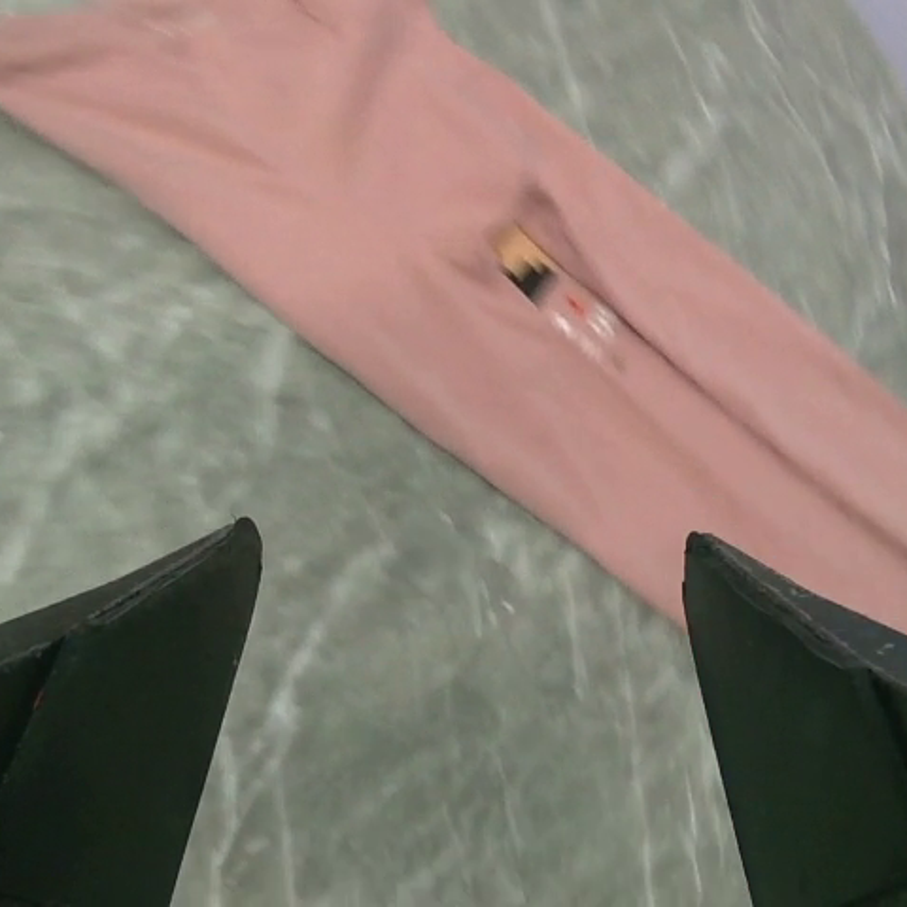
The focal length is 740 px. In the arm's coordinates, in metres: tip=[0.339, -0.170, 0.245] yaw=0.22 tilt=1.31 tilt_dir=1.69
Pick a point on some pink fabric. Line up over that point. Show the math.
Pink fabric: pixel (325, 142)
Where the gripper would land: (317, 674)
Error right in the picture ≈ -0.031 m
Error up in the picture ≈ 0.304 m
Picture right, in the arm's axes = (cos(yaw), sin(yaw)) = (cos(0.22), sin(0.22)) = (0.976, 0.218)
Picture up, in the arm's axes = (-sin(yaw), cos(yaw)) = (-0.218, 0.976)
Move = error right * picture right + error up * picture up = -0.031 * (0.976, 0.218) + 0.304 * (-0.218, 0.976) = (-0.097, 0.290) m
Goal = tip + move = (0.339, -0.170) + (-0.097, 0.290) = (0.242, 0.120) m
Distance to move = sqrt((-0.097)^2 + 0.290^2) = 0.306 m
Lined up already (within 0.02 m)? 0.306 >= 0.02, so no
